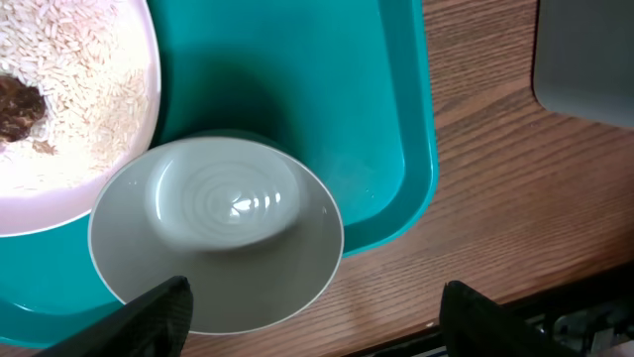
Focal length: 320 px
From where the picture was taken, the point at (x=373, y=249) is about 23.7 cm away.
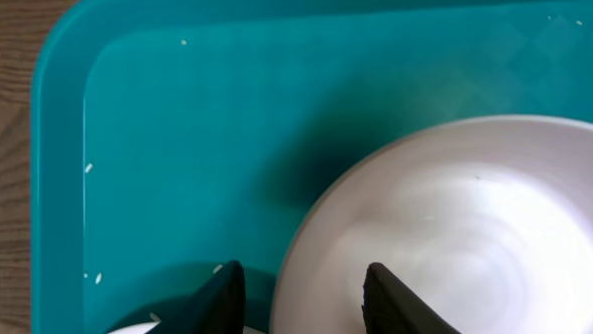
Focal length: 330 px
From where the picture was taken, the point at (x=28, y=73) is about 18.0 cm away.
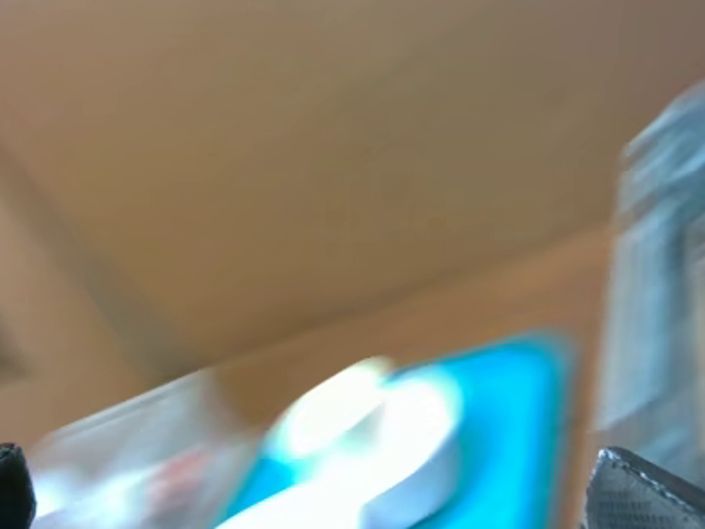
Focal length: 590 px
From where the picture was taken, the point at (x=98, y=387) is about 104.7 cm away.
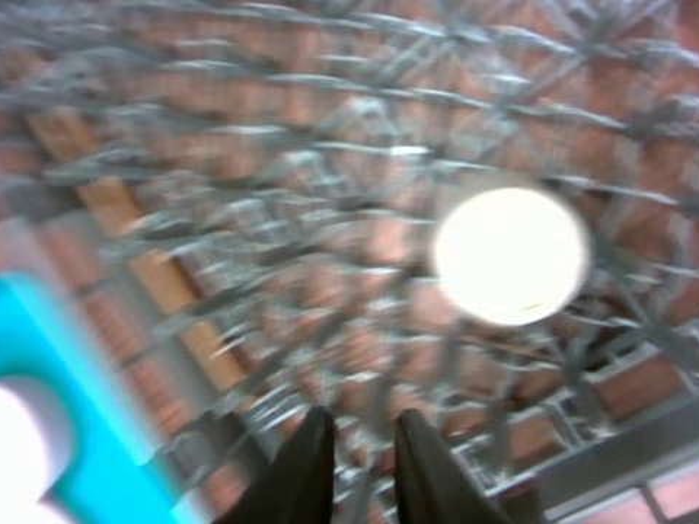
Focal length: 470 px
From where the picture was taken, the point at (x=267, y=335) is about 34.2 cm away.
